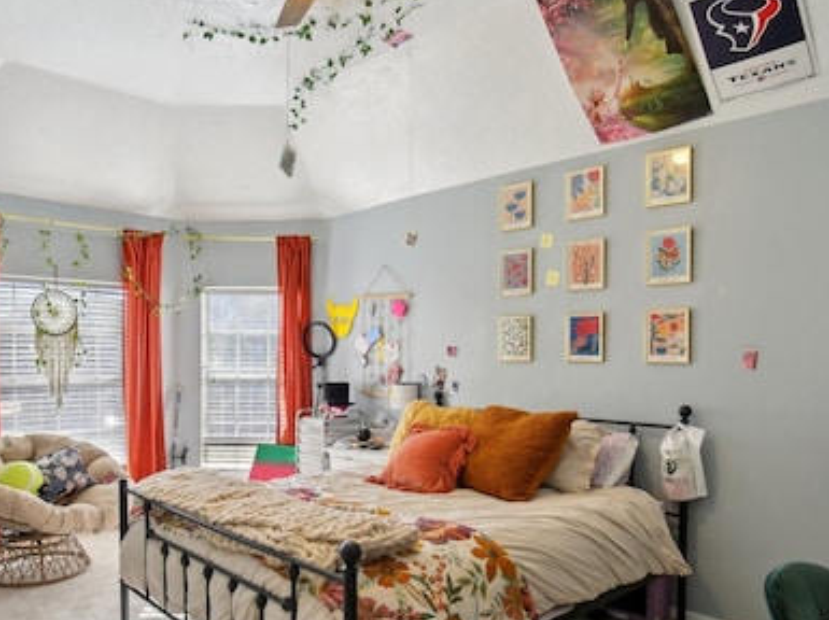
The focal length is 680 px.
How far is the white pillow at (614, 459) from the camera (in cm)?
349.2
